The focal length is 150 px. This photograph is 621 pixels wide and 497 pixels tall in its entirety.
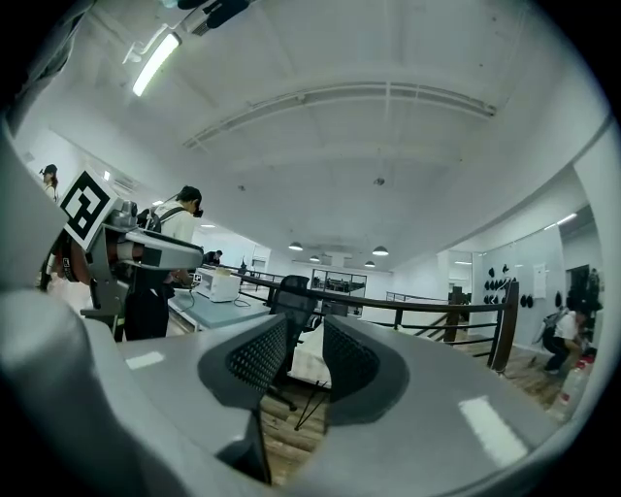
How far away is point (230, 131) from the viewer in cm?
219.0

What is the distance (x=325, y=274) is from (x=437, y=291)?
4.446 metres

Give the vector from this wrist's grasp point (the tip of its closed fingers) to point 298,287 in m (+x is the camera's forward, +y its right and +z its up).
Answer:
(1.232, -0.085, -0.359)

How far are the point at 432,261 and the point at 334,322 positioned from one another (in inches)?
195.19

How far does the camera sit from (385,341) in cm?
6.2

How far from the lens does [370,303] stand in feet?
4.320

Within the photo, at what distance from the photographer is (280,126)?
2.228m

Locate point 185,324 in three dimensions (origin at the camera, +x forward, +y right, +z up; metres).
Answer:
(1.807, -2.007, -1.328)

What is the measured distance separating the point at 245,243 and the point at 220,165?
11.698 feet

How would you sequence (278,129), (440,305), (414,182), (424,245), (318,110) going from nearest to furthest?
1. (440,305)
2. (318,110)
3. (278,129)
4. (414,182)
5. (424,245)

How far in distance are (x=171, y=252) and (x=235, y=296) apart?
146.7 centimetres

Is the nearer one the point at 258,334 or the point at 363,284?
the point at 258,334

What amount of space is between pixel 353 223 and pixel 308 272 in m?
3.284

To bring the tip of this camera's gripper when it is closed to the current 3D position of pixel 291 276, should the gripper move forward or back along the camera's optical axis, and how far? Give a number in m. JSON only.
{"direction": "forward", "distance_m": 1.304}

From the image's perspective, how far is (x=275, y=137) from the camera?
2.452 m

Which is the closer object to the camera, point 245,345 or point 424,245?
point 245,345

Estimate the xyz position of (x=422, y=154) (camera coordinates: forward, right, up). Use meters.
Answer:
(2.121, 2.183, 1.702)

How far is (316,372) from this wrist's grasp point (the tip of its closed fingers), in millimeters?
854

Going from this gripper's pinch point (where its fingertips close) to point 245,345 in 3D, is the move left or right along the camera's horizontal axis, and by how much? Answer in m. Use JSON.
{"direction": "left", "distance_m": 0.027}

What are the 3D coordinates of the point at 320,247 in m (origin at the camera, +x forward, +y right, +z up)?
(6.829, 0.584, -0.147)

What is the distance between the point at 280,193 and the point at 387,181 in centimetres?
281.5

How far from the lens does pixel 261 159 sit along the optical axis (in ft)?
9.878

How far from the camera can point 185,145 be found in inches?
91.89

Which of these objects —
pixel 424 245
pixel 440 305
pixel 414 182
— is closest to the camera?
pixel 440 305

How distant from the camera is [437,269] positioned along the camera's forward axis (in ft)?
10.628

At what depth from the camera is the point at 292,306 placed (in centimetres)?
127.0

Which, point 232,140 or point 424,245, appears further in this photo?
point 424,245
